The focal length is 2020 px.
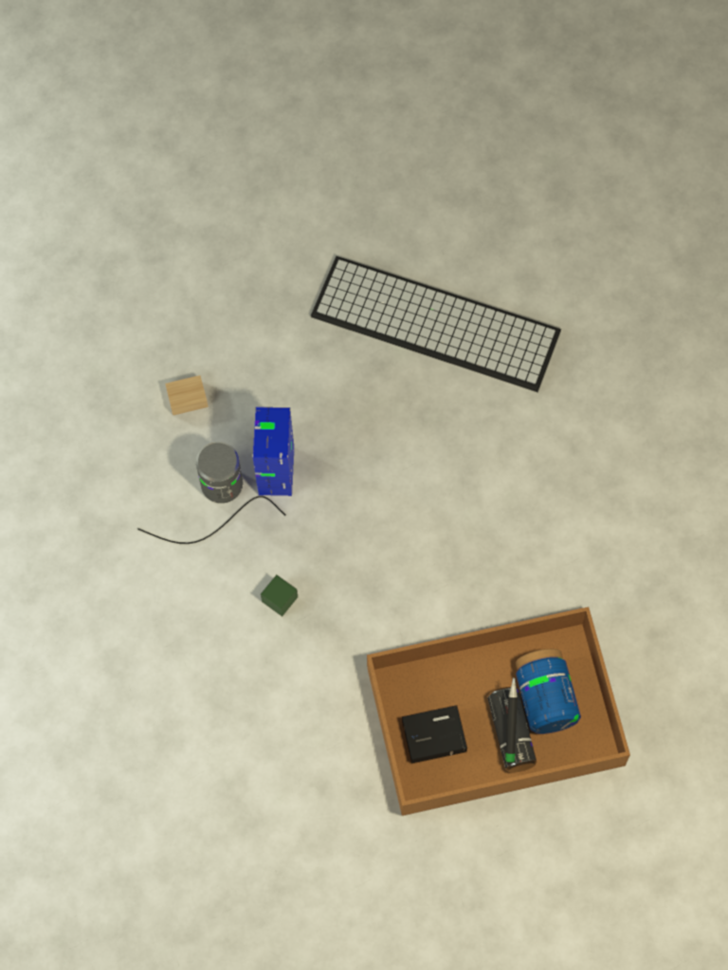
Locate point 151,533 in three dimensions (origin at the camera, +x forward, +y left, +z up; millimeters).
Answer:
(3509, 369, -85)

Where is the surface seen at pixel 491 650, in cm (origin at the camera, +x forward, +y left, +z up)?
(342.5, -21.6, -28.0)

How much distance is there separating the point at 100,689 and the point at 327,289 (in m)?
0.837

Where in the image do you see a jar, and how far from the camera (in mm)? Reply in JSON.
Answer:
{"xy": [547, 691], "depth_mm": 3309}

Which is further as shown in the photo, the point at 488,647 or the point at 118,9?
the point at 118,9

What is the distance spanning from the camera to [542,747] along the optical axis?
3.361m

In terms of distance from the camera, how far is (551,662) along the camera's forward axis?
3329 millimetres

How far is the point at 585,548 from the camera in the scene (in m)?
3.496

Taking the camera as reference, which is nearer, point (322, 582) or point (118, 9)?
point (322, 582)

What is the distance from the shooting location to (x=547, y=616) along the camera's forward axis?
11.061ft

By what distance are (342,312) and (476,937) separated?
3.728 ft

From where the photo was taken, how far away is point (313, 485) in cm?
354.4

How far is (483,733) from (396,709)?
15.1 cm

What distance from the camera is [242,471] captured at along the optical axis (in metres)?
3.556

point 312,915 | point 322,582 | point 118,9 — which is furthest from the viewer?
point 118,9

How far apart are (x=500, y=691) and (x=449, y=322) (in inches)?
27.71

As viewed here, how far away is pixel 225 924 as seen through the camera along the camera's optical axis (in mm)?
3259

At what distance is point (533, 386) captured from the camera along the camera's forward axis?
3.597 meters

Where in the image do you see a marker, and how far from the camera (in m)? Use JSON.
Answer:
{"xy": [511, 724], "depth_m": 3.284}
